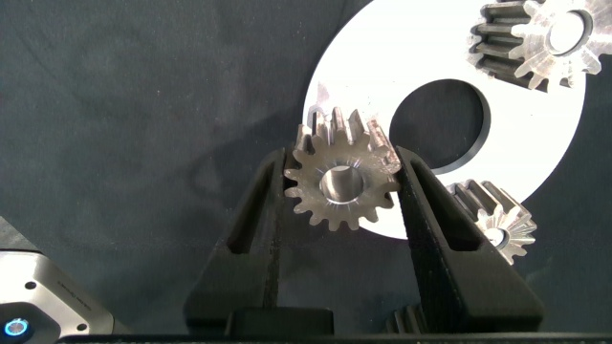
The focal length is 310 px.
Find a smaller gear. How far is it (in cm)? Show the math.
Position in the image: (340, 187)
Endpoints: (293, 153), (397, 190)
Span in pixels = sqrt((397 - 293)**2 + (190 - 153)**2) = 110 px
Real span ~ 3.8 cm
Distance from the camera = focal length * real span / span in pixels = 310 * 3.8 / 110 = 10.7 cm
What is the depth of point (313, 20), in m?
0.140
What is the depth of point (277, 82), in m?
0.152
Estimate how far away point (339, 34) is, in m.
0.136
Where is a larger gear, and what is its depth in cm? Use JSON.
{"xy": [540, 38], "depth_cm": 11.0}
